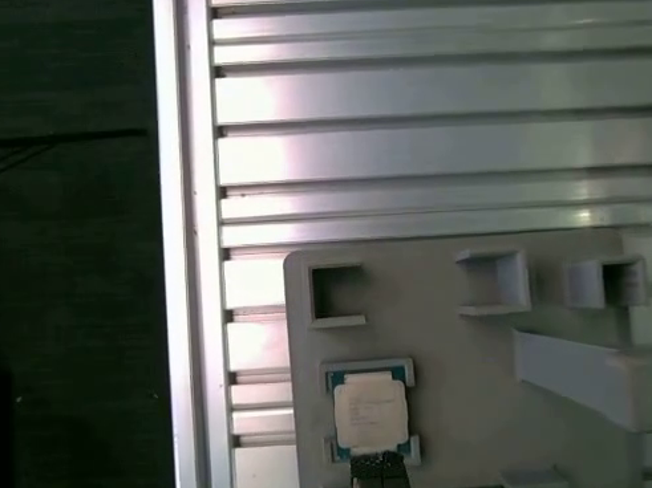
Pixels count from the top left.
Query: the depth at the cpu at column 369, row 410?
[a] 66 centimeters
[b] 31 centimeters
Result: b
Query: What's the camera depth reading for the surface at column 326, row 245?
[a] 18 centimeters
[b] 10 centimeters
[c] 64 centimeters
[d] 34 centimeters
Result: d
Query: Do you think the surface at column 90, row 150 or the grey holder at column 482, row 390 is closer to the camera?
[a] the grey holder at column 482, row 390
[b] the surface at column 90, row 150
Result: a
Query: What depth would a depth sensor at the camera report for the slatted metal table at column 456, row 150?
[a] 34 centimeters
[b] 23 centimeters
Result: a
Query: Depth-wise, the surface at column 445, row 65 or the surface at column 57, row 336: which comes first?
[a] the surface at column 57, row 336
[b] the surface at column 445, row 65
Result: b
